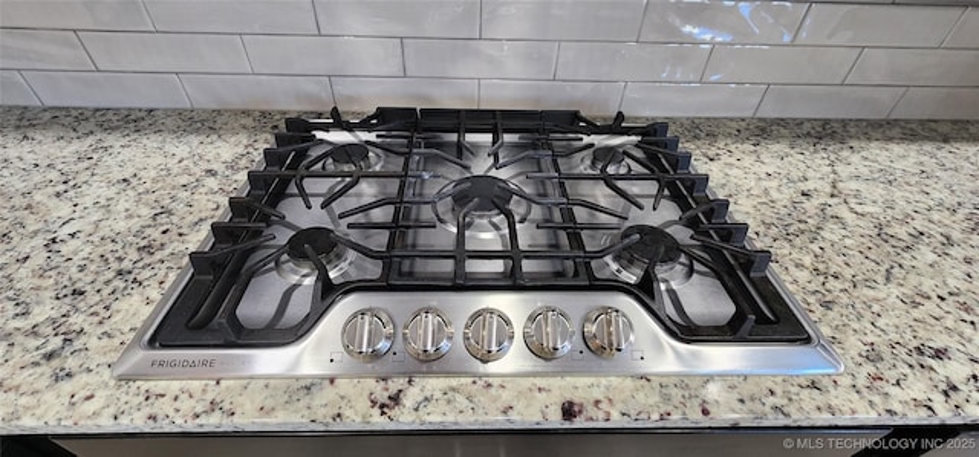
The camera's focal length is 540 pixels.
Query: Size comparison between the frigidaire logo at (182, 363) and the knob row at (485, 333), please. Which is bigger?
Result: Larger one: the knob row.
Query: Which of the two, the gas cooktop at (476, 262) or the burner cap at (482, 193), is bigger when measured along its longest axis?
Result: The gas cooktop is bigger.
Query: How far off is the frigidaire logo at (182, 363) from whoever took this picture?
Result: The depth is 58.1 centimeters.
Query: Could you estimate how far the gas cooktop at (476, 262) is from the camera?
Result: 72.3 centimeters from the camera.
